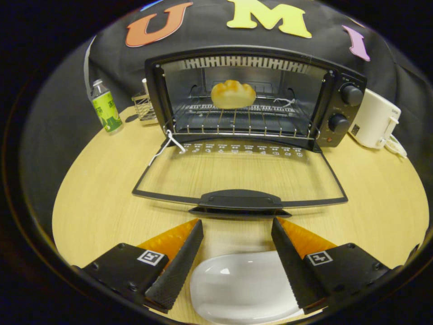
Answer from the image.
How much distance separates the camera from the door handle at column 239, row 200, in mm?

129

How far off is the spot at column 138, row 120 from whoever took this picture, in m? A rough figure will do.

0.40

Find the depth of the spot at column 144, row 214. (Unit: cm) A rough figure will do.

17

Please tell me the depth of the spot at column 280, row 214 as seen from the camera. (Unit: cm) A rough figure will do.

13

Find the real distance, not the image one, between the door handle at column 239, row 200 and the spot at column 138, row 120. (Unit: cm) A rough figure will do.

43

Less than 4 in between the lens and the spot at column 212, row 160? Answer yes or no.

no

